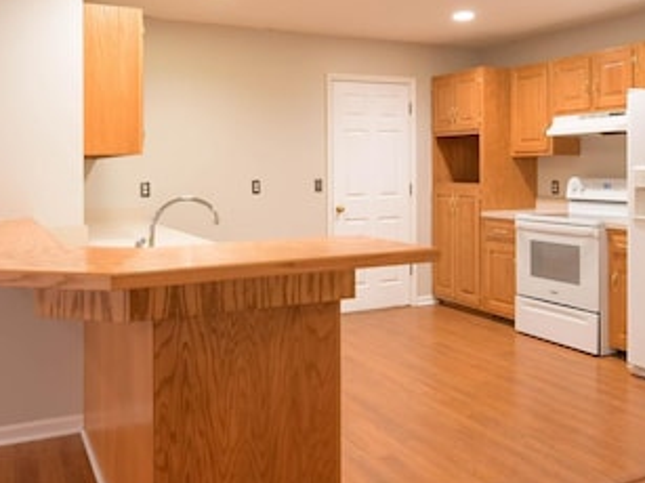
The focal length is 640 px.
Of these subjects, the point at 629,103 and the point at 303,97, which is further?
the point at 303,97

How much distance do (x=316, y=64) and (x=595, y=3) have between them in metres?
2.20

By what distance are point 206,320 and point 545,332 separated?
370 centimetres

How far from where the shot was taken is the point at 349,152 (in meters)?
5.62

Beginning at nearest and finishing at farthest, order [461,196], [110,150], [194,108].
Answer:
1. [110,150]
2. [194,108]
3. [461,196]

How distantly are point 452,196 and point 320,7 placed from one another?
89.0 inches

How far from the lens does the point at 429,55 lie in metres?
5.90

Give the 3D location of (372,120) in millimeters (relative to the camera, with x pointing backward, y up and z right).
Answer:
(-5697, 1103, 450)

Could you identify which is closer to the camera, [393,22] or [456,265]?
[393,22]

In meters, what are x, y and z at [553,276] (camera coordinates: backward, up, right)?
(-4.85, -0.23, 1.70)

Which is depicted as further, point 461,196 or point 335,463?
point 461,196

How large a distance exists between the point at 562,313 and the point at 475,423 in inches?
69.4

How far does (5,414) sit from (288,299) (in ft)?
6.47

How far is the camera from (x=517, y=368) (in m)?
4.26

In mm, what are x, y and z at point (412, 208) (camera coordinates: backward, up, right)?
(-5994, 324, 835)

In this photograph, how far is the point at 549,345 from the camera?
4833 millimetres

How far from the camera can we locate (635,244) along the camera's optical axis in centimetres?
409

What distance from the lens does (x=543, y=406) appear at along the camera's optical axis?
3604 millimetres

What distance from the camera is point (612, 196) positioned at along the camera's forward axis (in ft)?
15.9

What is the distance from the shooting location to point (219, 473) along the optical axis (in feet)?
6.28

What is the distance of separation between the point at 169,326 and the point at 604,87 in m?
3.96

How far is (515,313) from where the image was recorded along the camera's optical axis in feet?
17.2

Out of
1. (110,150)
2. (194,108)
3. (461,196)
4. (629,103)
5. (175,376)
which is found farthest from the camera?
(461,196)
